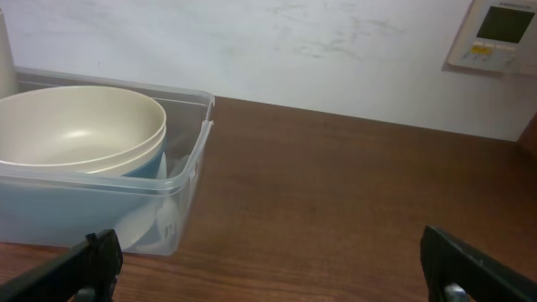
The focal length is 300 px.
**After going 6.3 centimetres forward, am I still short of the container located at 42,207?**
yep

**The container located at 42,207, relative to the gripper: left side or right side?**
left

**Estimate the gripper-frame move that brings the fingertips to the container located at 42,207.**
left by 17.6 centimetres, down by 7.6 centimetres, forward by 11.5 centimetres

